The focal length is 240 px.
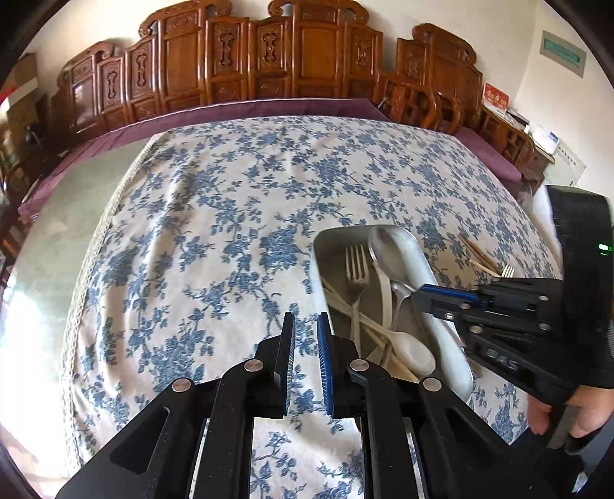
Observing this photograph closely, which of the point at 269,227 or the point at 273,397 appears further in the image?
the point at 269,227

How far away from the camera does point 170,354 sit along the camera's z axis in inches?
8.11

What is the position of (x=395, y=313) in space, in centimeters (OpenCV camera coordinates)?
(10.1, 5.9, 25.1)

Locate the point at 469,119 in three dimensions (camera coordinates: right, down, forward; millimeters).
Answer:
(1120, -975, 1107)

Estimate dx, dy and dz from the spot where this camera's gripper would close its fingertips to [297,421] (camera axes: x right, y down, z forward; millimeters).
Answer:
(-9, 113, 51)

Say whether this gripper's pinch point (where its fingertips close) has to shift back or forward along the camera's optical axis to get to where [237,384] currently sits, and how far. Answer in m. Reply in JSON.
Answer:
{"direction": "back", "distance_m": 0.062}

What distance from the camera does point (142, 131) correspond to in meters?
0.777

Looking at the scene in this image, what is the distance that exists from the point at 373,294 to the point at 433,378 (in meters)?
0.193

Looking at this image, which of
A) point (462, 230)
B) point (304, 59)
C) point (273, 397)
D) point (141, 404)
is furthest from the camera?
point (304, 59)

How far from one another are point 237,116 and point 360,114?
0.542 meters

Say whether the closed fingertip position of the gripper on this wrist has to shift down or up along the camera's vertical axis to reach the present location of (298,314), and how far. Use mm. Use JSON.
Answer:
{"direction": "down", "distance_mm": 22}

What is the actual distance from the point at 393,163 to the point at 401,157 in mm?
45

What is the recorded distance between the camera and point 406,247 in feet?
0.861

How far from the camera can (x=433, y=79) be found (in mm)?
950

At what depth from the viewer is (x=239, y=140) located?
0.460 meters

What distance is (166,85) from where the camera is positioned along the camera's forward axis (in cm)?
81.1

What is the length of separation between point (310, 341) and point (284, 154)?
0.356 metres

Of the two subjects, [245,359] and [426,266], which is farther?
[426,266]

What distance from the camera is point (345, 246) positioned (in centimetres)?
27.3

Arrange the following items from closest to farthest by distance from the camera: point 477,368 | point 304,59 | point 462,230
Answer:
point 477,368 → point 462,230 → point 304,59

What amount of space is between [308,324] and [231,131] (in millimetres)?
494

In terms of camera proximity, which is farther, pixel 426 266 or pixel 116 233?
pixel 116 233

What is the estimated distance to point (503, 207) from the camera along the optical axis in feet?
1.381

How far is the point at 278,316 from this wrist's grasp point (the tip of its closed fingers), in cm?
11.9

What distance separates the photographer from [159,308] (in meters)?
0.234

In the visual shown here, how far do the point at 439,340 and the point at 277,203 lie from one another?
0.285m

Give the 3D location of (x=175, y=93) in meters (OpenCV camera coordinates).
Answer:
(-0.683, -0.875, 0.859)
